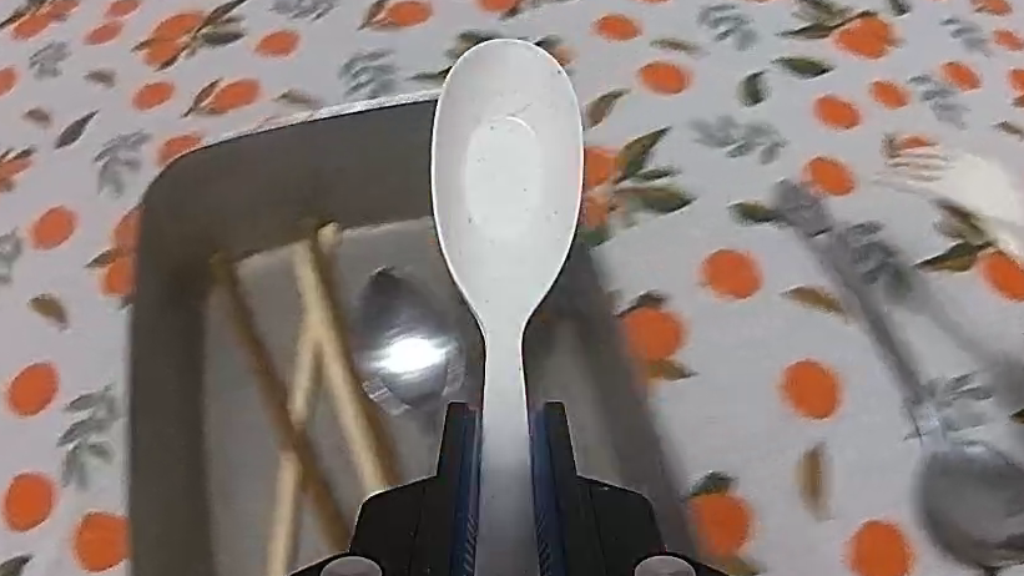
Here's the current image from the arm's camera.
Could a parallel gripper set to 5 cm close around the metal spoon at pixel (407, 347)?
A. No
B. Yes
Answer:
B.
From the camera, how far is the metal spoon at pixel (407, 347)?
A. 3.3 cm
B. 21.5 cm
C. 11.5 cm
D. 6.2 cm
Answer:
B.
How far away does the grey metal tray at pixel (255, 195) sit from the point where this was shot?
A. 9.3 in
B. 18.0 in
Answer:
A.
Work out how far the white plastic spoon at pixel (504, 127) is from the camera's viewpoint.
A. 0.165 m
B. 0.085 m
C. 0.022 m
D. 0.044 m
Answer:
A.
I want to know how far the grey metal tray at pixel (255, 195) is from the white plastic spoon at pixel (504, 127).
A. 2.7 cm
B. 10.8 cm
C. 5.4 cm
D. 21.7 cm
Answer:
B.
